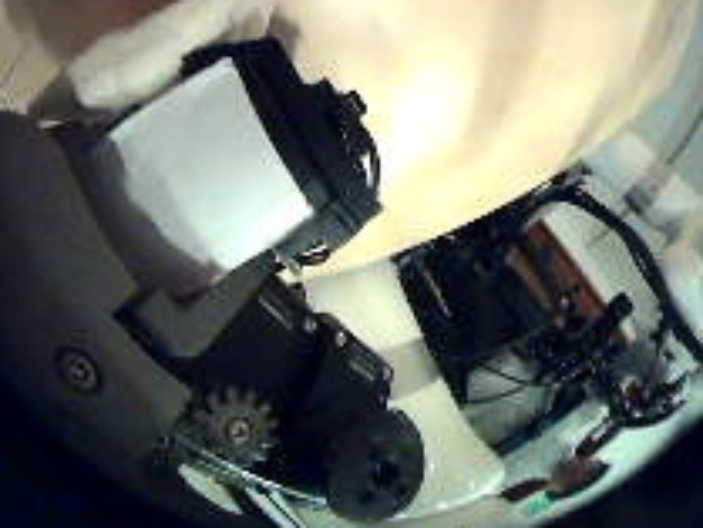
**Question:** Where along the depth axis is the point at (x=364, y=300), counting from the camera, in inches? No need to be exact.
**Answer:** 10 in

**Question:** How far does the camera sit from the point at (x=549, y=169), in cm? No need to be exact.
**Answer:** 22 cm

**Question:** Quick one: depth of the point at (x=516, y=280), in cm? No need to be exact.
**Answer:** 74 cm

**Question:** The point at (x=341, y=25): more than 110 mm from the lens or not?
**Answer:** nope

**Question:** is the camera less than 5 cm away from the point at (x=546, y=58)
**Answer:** nope

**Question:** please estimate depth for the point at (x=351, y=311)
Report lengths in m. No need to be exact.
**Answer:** 0.25 m

